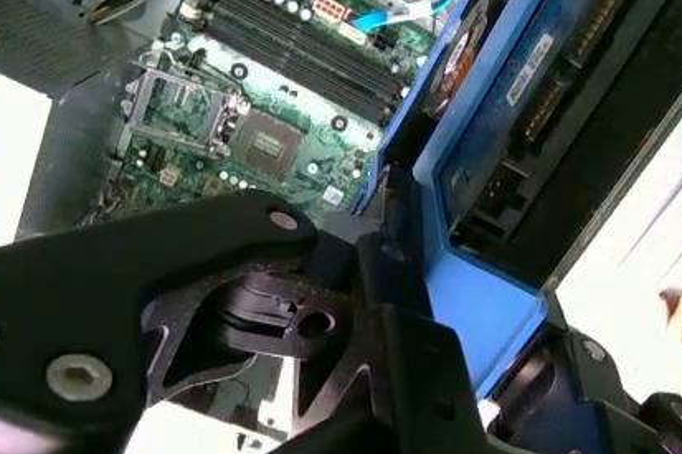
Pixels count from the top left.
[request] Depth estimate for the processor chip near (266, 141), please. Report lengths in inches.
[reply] The processor chip near (266, 141) sits about 18.0 in away.
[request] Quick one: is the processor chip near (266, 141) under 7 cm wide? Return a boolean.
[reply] true
